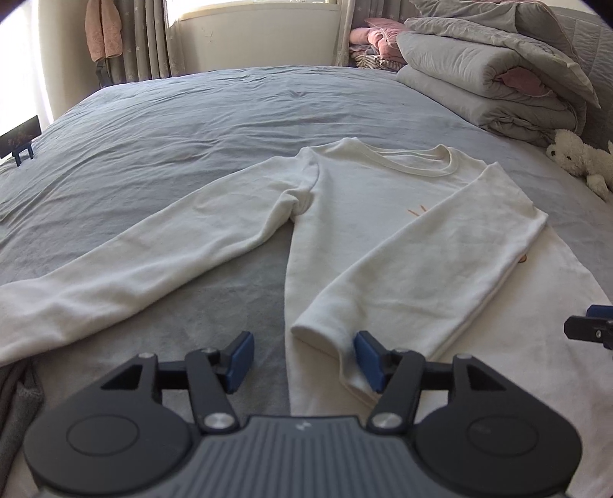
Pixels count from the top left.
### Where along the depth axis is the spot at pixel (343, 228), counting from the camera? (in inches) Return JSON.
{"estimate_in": 9.2}

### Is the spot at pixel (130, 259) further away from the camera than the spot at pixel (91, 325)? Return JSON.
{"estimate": true}

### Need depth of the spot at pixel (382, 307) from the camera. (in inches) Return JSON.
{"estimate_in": 6.9}

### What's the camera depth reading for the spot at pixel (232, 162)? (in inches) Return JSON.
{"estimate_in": 12.8}

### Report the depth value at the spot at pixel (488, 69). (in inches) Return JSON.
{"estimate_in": 17.5}

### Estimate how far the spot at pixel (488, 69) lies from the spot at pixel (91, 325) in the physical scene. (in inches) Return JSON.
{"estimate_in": 32.6}

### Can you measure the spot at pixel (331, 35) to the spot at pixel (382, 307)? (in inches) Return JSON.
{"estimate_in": 93.3}

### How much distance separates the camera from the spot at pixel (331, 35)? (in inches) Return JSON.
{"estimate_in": 65.2}

